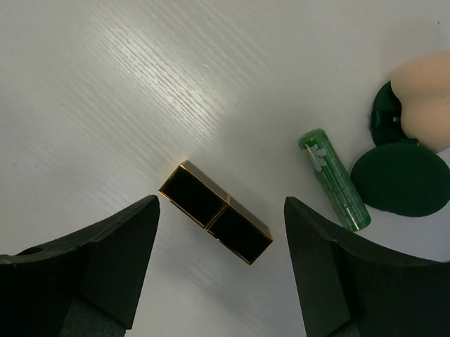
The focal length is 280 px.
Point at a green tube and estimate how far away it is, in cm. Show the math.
Position in the image: (332, 175)
Endpoints: (309, 133), (361, 229)
Apparent size = √((361 − 309)² + (229 − 133)²) = 109 px
Real size ≈ 6.8 cm
Depth = focal length × real size / apparent size = 280 × 6.8 / 109 = 17.5 cm
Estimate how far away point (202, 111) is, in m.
0.18
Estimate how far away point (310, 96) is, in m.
0.18
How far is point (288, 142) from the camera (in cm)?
18.1
